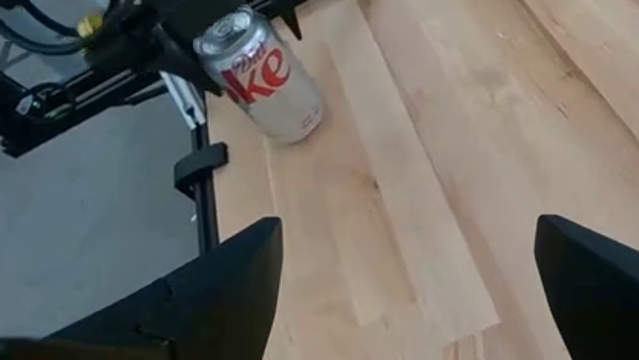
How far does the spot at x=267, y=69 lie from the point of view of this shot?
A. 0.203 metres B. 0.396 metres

B. 0.396 metres

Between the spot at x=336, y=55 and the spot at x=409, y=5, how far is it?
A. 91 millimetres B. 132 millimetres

A. 91 millimetres

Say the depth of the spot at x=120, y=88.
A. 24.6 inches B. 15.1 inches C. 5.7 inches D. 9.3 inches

A. 24.6 inches

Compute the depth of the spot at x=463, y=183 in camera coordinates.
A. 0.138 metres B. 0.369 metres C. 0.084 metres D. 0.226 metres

B. 0.369 metres

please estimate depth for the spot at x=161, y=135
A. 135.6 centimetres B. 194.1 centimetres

B. 194.1 centimetres

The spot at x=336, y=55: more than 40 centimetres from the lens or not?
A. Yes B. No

A. Yes

